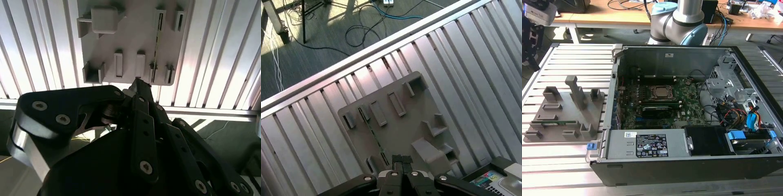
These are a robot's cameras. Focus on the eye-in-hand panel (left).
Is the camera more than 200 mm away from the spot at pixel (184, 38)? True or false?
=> true
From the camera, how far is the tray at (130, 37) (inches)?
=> 12.8 in
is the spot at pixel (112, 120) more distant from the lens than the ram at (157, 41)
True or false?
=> false
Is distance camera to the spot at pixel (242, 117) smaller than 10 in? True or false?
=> false
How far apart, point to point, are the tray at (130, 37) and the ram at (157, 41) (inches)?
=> 2.1 in
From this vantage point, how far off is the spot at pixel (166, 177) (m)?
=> 0.076 m
